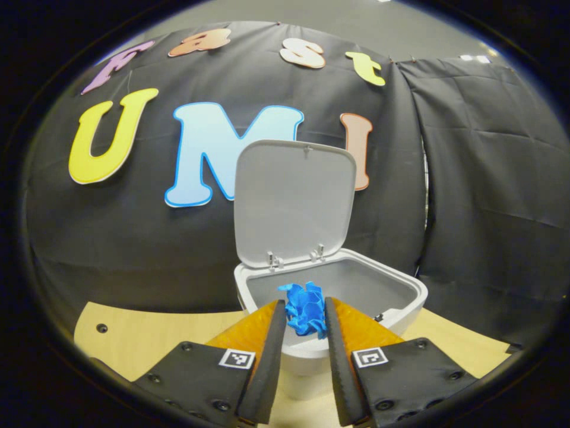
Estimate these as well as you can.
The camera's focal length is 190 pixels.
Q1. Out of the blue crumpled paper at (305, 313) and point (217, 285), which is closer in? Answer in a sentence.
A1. Between the blue crumpled paper at (305, 313) and point (217, 285), the lens is nearest to the blue crumpled paper at (305, 313).

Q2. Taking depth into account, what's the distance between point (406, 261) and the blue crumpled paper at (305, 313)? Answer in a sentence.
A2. A straight line from point (406, 261) to the blue crumpled paper at (305, 313) would be 871 millimeters long.

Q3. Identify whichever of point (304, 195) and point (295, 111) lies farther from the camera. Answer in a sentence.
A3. Comparing point (304, 195) with point (295, 111), the object at greater depth is point (295, 111).

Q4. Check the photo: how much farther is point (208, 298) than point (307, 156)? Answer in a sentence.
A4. How much farther point (208, 298) is than point (307, 156) from the camera: 238 millimeters.

